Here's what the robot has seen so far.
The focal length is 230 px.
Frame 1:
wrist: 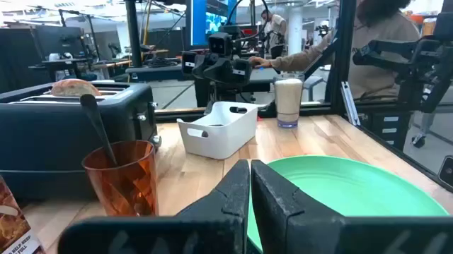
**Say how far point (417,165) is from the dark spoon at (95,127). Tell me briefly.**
It's about 0.580 meters.

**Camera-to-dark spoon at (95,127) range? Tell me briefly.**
The depth is 0.327 meters.

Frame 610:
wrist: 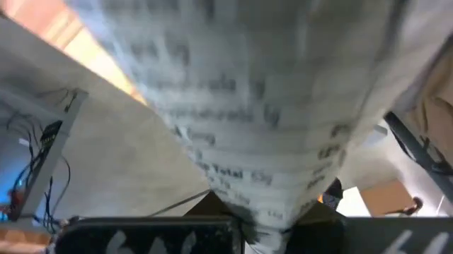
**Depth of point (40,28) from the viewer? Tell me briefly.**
That's 0.291 meters.

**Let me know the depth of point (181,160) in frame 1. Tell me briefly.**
Roughly 0.521 meters.

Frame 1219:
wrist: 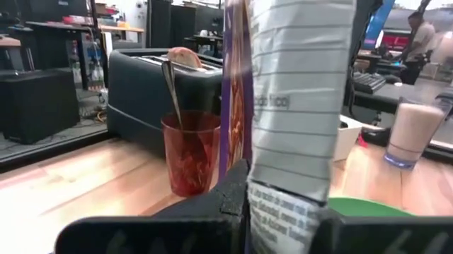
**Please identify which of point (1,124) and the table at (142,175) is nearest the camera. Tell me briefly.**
That's the table at (142,175).

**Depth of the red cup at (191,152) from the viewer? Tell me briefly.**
Somewhere near 0.311 meters.

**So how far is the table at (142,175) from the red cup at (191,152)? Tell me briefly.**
That's roughly 0.129 meters.

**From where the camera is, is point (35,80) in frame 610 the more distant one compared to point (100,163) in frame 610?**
No.

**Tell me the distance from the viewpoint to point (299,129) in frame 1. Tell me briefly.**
0.658 meters or so.

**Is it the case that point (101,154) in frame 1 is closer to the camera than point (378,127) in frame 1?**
Yes.

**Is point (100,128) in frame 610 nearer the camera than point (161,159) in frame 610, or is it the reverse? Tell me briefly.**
The closer one is point (100,128) in frame 610.

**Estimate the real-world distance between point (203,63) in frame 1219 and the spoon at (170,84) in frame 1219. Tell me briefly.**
Around 0.228 meters.

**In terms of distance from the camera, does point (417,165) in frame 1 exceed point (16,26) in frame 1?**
No.

